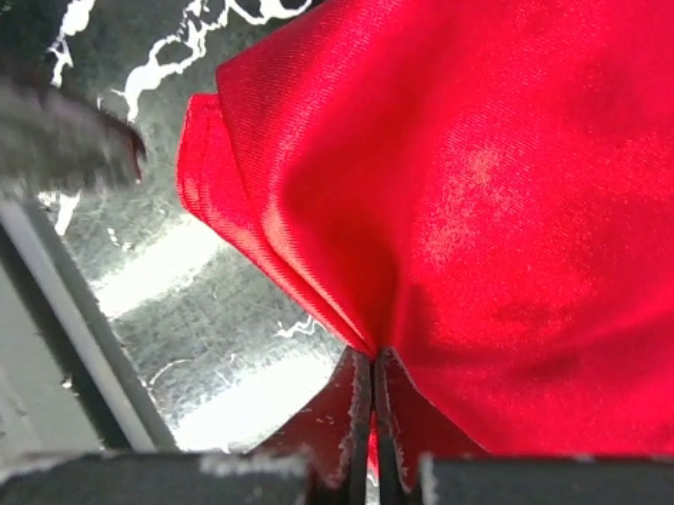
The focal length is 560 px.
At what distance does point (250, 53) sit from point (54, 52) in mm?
109

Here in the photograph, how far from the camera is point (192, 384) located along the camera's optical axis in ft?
0.69

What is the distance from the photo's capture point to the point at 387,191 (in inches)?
5.27

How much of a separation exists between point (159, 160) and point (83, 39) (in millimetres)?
48

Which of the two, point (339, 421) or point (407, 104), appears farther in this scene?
point (407, 104)

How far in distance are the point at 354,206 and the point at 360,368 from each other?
3.8 centimetres

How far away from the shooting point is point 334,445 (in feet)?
0.26

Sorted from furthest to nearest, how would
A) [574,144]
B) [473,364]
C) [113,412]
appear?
[113,412] → [473,364] → [574,144]

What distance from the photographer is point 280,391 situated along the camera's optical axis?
18.8 cm

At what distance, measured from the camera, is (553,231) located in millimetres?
126

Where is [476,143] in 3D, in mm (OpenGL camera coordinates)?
(32, 25, -128)

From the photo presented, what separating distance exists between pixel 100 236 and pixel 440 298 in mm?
138

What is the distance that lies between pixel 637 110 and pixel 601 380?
0.06 m

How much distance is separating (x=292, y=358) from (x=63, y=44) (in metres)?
0.13

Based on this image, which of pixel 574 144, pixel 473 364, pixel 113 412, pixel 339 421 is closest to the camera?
pixel 339 421

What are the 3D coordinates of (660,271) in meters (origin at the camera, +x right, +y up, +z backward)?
(0.072, -0.004, -0.118)

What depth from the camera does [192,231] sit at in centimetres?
19.1

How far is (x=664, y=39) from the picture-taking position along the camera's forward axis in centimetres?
10.9

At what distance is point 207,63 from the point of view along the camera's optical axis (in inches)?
6.79

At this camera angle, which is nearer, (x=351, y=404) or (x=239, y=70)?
(x=351, y=404)

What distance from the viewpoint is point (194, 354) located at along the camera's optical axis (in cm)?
20.5

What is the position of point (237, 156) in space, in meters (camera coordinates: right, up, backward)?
(-0.022, 0.021, -0.129)

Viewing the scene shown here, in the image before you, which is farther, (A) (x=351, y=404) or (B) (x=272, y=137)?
(B) (x=272, y=137)
